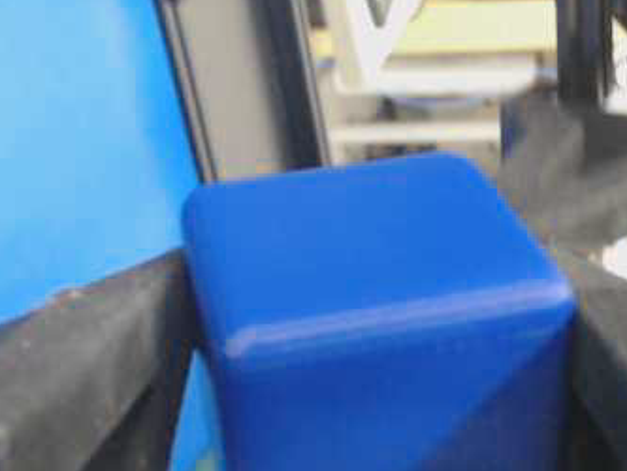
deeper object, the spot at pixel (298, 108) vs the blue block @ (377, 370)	The spot at pixel (298, 108)
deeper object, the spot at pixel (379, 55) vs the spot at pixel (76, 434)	The spot at pixel (379, 55)
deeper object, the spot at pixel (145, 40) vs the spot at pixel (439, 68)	The spot at pixel (439, 68)
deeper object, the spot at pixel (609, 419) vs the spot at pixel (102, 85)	The spot at pixel (102, 85)
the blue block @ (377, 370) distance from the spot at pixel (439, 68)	197.2 centimetres
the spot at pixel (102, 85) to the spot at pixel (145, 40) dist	4.6 centimetres
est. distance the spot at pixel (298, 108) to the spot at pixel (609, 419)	69.3 centimetres
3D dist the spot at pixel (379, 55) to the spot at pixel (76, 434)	97.1 centimetres
